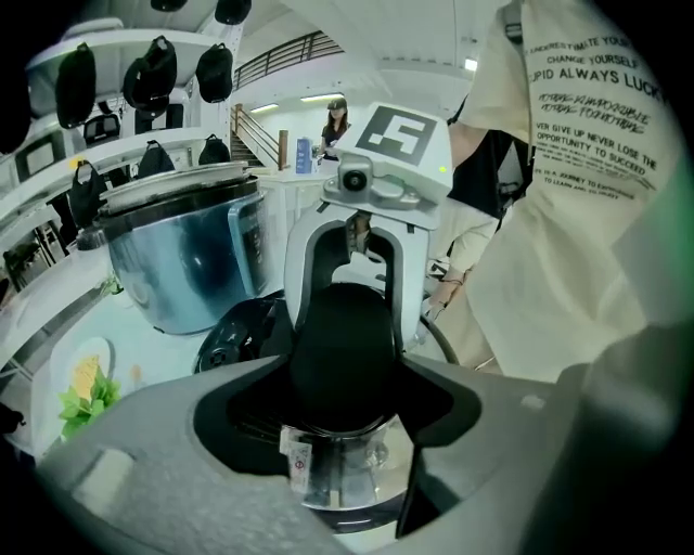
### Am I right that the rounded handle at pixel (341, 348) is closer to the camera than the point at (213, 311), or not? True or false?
True.

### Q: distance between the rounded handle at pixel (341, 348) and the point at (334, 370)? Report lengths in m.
0.014 m.

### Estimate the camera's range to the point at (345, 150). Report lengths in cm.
10.7 cm.

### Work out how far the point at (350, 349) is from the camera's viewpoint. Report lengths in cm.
9.6 cm.

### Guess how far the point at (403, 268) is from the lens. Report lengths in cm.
11.4 cm.

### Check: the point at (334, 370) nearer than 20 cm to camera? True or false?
True.

